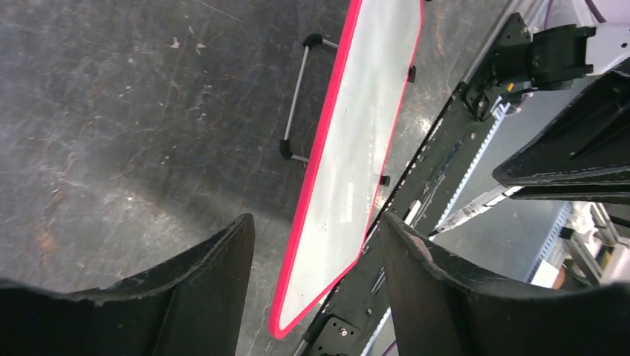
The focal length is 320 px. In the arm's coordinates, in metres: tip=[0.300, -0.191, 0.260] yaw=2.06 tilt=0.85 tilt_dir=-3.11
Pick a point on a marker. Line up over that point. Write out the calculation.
Marker: pixel (499, 193)
Where the gripper would land: (219, 167)
Error right in the picture ≈ 0.124 m
Error up in the picture ≈ 0.002 m
Picture right, in the arm's axes = (cos(yaw), sin(yaw)) = (cos(2.06), sin(2.06)) = (-0.470, 0.883)
Picture up, in the arm's axes = (-sin(yaw), cos(yaw)) = (-0.883, -0.470)
Move = error right × picture right + error up × picture up = 0.124 × (-0.470, 0.883) + 0.002 × (-0.883, -0.470) = (-0.060, 0.109) m
New position = tip + move = (0.300, -0.191) + (-0.060, 0.109) = (0.240, -0.082) m
Distance to move = √((-0.060)² + 0.109²) = 0.124 m
Lined up to begin with (within 0.02 m)? 0.124 ≥ 0.02, so no
